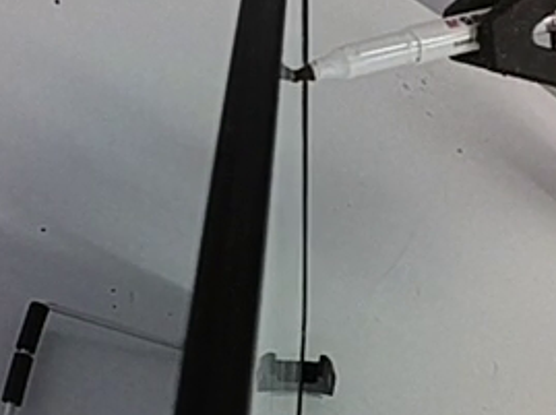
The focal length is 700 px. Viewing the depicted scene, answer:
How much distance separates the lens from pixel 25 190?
40.7 centimetres

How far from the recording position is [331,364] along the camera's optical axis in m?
0.410

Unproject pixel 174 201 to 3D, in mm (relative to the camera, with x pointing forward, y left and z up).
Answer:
(443, 65, 4)

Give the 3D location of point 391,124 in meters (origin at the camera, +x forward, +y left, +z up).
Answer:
(0.569, -0.093, 0.068)

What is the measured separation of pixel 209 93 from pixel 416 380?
25.2 cm

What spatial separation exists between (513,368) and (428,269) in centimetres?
9.2

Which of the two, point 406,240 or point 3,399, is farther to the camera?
point 406,240

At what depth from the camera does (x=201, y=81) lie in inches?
20.44

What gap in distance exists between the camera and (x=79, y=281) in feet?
1.259

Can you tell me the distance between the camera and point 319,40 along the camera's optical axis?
1.986 ft

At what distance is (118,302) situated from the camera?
38.5cm

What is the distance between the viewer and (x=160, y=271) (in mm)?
407

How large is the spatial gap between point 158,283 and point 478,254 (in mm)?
249

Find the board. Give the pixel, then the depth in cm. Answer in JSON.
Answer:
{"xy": [226, 321], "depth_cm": 5.7}

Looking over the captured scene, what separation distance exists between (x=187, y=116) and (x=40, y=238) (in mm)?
149

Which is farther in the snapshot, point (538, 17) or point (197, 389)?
point (538, 17)

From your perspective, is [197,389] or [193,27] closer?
[197,389]

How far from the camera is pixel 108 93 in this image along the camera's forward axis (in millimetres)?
479
